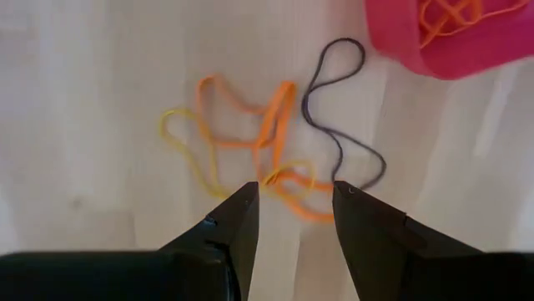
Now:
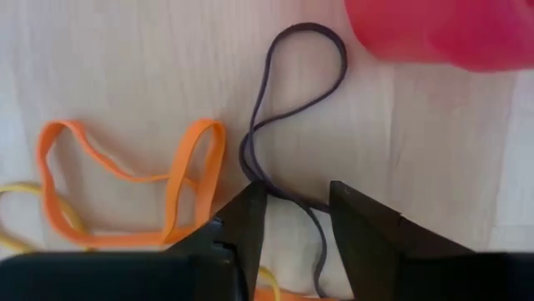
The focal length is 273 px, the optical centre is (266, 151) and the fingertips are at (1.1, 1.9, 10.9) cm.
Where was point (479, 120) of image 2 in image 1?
[429, 101]
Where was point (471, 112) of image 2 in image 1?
[426, 96]
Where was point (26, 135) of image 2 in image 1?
[187, 81]
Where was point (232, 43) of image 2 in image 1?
[306, 42]
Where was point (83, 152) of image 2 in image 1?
[218, 95]
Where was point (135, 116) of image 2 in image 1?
[249, 77]
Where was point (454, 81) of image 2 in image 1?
[418, 78]
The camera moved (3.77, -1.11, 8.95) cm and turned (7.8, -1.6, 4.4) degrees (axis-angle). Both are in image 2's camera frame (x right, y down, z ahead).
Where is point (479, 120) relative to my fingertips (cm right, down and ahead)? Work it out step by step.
Same point in image 1: (429, 101)
Lens distortion: small
Without the rotation = (429, 101) rotated by (-7.8, 1.6, -4.4) degrees = (433, 126)
Disparity in x = 433 - 479 = -46 px
Pixels from centre = 433 - 266 = 167 px
Depth = (focal length × move right - pixels from centre × move ahead) / disparity = (273 × 3.77 - 167 × 8.95) / (-46) = (1029.21 - 1494.65) / (-46) = -465.44 / (-46) = 10.1 cm
Right of the camera = (x - centre x) × depth / focal length = (479 - 266) × 10.1 / 273 = 7.9 cm
Down from the camera = (y - centre y) × depth / focal length = (120 - 151) × 10.1 / 273 = -1.1 cm
From the fingertips = (right, down, depth) - fingertips = (7.9, -1.1, 10.1) - (1.1, 1.9, 10.9) = (6.8, -3.0, -0.8) cm
Between the fingers? no
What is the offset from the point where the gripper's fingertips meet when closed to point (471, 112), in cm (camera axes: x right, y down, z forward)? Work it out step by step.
Same point in image 1: (426, 96)
Lens distortion: small
Without the rotation = (426, 96) rotated by (-7.8, 1.6, -4.4) degrees = (430, 121)
Disparity in x = 430 - 471 = -41 px
Pixels from centre = 430 - 266 = 164 px
Depth = (focal length × move right - pixels from centre × move ahead) / disparity = (273 × 3.77 - 164 × 8.95) / (-41) = (1029.21 - 1467.8) / (-41) = -438.59 / (-41) = 10.7 cm
Right of the camera ≈ 8.2 cm
Down from the camera ≈ -1.5 cm
From the fingertips = (right, down, depth) - fingertips = (8.2, -1.5, 10.7) - (1.1, 1.9, 10.9) = (7.1, -3.4, -0.2) cm
Between the fingers? no
